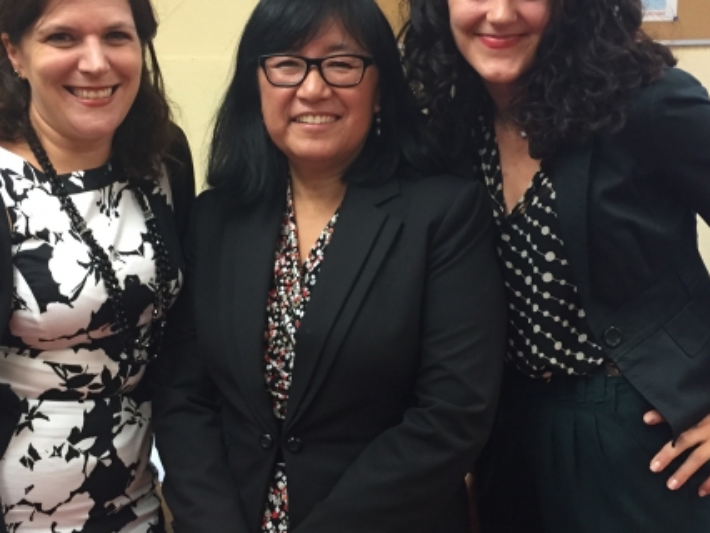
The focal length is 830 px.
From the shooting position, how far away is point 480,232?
3.95 feet

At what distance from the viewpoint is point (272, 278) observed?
1.22 metres

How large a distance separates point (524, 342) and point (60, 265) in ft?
2.24

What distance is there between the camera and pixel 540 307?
1.23m

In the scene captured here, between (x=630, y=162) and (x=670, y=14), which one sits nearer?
(x=630, y=162)

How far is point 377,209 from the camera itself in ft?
3.97

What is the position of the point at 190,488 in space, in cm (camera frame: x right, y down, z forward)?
(-24, 33, 121)

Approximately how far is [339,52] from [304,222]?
259 millimetres

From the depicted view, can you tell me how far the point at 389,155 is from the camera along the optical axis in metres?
1.28

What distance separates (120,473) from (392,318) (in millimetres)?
463

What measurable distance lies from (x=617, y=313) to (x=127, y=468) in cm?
75

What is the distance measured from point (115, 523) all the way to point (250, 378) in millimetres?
308

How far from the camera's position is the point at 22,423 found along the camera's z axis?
3.74 feet

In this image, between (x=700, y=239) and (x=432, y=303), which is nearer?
(x=432, y=303)

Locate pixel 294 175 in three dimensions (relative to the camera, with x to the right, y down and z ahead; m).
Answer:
(-0.10, -0.14, 1.30)

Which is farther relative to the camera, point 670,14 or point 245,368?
point 670,14

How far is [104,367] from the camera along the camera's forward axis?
118 cm

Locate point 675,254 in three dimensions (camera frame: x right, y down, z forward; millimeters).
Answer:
(468, -18, 1222)

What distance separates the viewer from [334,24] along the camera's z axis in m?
1.19

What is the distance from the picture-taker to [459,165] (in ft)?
4.33

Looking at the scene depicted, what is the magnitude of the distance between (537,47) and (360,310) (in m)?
0.45
